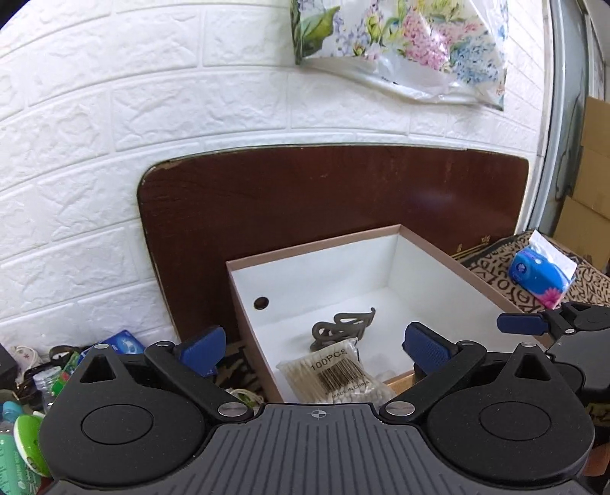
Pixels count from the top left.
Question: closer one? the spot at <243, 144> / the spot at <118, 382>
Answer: the spot at <118, 382>

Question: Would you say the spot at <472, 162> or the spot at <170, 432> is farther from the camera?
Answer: the spot at <472, 162>

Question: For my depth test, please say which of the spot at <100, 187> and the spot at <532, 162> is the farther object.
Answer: the spot at <532, 162>

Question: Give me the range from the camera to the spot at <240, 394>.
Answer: 0.263m

